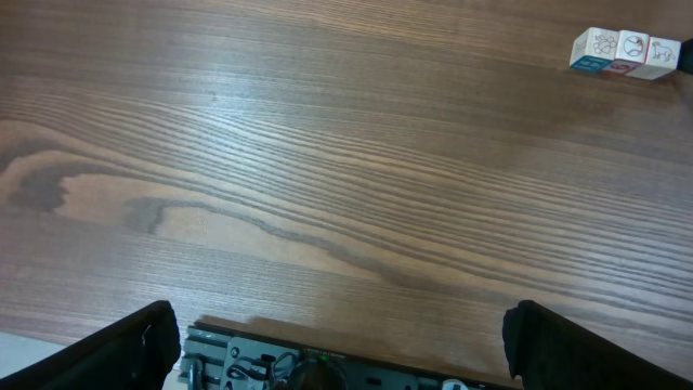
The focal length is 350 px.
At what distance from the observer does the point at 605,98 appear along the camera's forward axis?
0.383 m

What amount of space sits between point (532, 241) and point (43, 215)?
0.554 m

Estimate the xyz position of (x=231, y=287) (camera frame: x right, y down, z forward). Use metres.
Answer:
(-0.129, 0.102, 0.390)

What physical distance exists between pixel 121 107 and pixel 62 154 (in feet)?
0.292

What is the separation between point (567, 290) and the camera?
0.373m

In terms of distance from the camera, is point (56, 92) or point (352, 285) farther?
point (56, 92)

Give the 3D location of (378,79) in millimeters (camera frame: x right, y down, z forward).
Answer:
(35, -131, 395)

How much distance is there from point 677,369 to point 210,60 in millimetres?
607

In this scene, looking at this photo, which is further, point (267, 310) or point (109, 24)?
point (109, 24)

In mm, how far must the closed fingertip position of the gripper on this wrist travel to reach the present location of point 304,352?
298

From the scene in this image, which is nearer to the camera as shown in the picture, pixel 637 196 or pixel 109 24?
pixel 637 196

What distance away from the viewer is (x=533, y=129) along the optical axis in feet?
1.261

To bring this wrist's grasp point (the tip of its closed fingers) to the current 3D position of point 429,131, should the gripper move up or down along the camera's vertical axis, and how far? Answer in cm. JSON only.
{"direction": "up", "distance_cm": 10.5}

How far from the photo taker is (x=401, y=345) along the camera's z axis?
0.379 m

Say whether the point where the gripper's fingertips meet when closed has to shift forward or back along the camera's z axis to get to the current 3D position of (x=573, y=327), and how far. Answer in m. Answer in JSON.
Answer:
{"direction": "back", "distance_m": 0.019}

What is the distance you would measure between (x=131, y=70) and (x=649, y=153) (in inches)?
23.23

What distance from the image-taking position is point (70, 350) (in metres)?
0.066

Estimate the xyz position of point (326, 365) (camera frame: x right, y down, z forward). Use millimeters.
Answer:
(-21, 170, 351)

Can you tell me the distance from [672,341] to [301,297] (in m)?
0.395

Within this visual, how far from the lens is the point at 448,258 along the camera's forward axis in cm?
38.1

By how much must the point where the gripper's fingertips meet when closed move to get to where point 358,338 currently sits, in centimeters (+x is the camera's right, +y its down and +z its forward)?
(1.4, 12.1, 28.6)

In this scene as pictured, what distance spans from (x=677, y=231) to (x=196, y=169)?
0.529 m

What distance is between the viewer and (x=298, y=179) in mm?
392

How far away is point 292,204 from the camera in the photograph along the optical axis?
0.391m

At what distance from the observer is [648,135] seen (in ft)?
1.242
